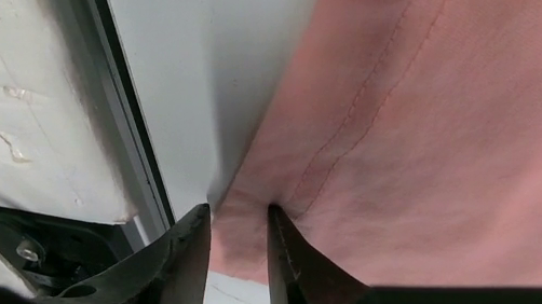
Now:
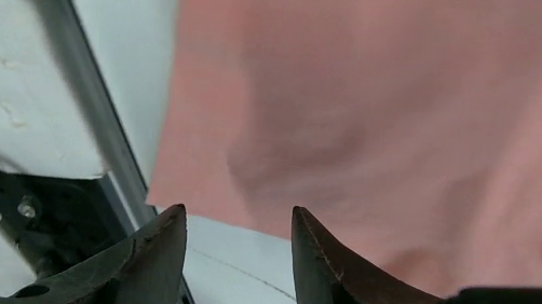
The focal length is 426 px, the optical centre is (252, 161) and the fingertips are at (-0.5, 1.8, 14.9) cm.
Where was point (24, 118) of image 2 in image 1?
[30, 153]
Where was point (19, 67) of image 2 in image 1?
[29, 97]
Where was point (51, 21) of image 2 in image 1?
[79, 48]
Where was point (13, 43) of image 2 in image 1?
[22, 68]
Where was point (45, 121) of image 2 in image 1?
[59, 160]
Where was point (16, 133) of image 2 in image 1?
[18, 168]
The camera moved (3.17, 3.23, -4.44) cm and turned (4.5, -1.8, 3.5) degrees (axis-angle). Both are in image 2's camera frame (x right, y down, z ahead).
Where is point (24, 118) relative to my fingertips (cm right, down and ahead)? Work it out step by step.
In image 1: (30, 153)
Lens distortion: small
Without the rotation = (30, 153) rotated by (-4.5, 1.8, -3.5) degrees = (47, 199)
Shift in y = 199 - 118 = 81 px
Pixels from centre = 199 - 161 = 38 px
Depth = (focal length * move down - pixels from centre * move ahead) / shift = (426 * 3.23 - 38 * (-4.44)) / 81 = (1375.98 - (-168.72)) / 81 = 1544.7 / 81 = 19.1 cm
Right of the camera ≈ -10.4 cm
Down from the camera ≈ -2.0 cm
From the fingertips = (right, down, depth) - fingertips = (-10.4, -2.0, 19.1) - (-0.5, 1.8, 14.9) = (-9.9, -3.8, 4.2) cm
Between the fingers? no
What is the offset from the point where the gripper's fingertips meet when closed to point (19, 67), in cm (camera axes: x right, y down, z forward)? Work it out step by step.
In image 1: (29, 97)
Lens distortion: small
Without the rotation = (29, 97) rotated by (-4.5, 1.8, -3.5) degrees = (45, 145)
Shift in y = 145 - 67 = 78 px
Pixels from centre = 145 - 161 = -16 px
Depth = (focal length * move down - pixels from centre * move ahead) / shift = (426 * 3.23 - (-16) * (-4.44)) / 78 = (1375.98 - 71.04) / 78 = 1304.94 / 78 = 16.7 cm
Right of the camera = (x - centre x) * depth / focal length = (19 - 252) * 16.7 / 426 = -9.1 cm
Down from the camera = (y - centre y) * depth / focal length = (67 - 161) * 16.7 / 426 = -3.7 cm
From the fingertips = (right, down, depth) - fingertips = (-9.1, -3.7, 16.7) - (-0.5, 1.8, 14.9) = (-8.6, -5.5, 1.8) cm
Between the fingers? no
